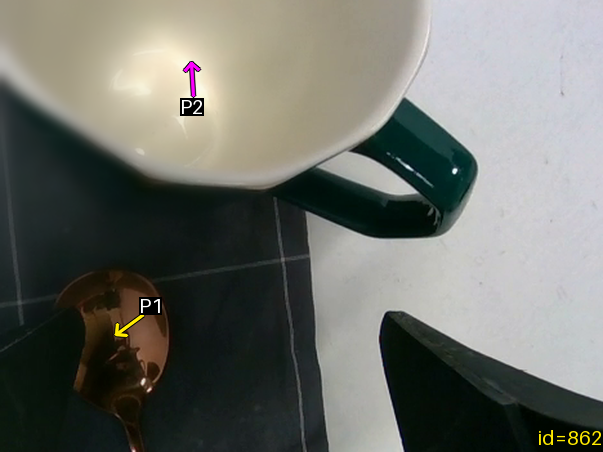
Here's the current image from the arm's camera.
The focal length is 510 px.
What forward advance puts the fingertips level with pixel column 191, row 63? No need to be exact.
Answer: 9 cm.
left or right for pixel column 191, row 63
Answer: Left.
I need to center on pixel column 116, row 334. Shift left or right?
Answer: Left.
